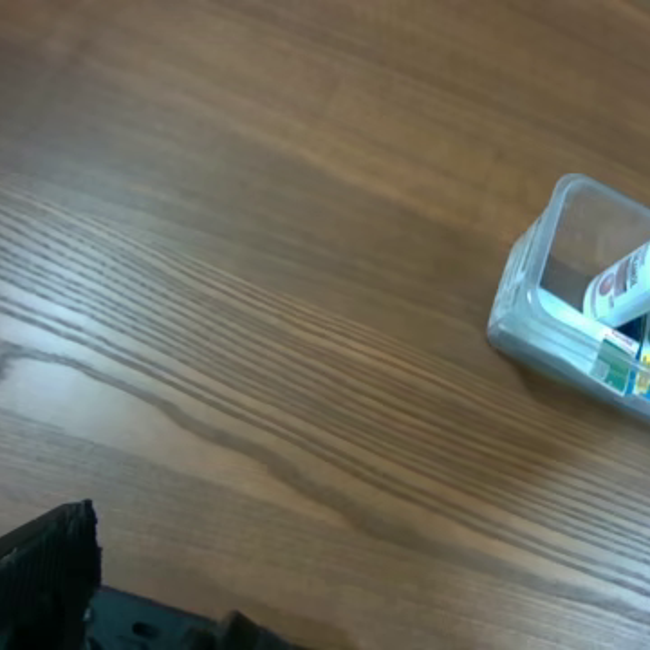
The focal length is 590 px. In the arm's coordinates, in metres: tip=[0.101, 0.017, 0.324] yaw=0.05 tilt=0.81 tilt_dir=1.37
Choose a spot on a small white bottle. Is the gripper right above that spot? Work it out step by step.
Small white bottle: at (641, 282)
Going straight down, the gripper lands at: (257, 523)
Offset right in the image ≈ 0.269 m
Offset up in the image ≈ 0.177 m
Image right, in the arm's axes = (cos(yaw), sin(yaw)) = (cos(0.05), sin(0.05)) = (0.999, 0.050)
Image up, in the arm's axes = (-sin(yaw), cos(yaw)) = (-0.050, 0.999)
Move = offset right × image right + offset up × image up = 0.269 × (0.999, 0.050) + 0.177 × (-0.050, 0.999) = (0.260, 0.190) m
Target = tip + move = (0.101, 0.017) + (0.260, 0.190) = (0.361, 0.207) m
Length of the move = √(0.260² + 0.190²) = 0.322 m
Lined up (within 0.02 m)? 0.322 ≥ 0.02, so no
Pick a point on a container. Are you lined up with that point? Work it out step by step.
Container: at (593, 226)
Going straight down, the gripper lands at: (257, 523)
Offset right in the image ≈ 0.253 m
Offset up in the image ≈ 0.238 m
Image right, in the arm's axes = (cos(yaw), sin(yaw)) = (cos(0.05), sin(0.05)) = (0.999, 0.050)
Image up, in the arm's axes = (-sin(yaw), cos(yaw)) = (-0.050, 0.999)
Move = offset right × image right + offset up × image up = 0.253 × (0.999, 0.050) + 0.238 × (-0.050, 0.999) = (0.241, 0.250) m
Target = tip + move = (0.101, 0.017) + (0.241, 0.250) = (0.342, 0.267) m
Length of the move = √(0.241² + 0.250²) = 0.347 m
Lined up (within 0.02 m)? 0.347 ≥ 0.02, so no
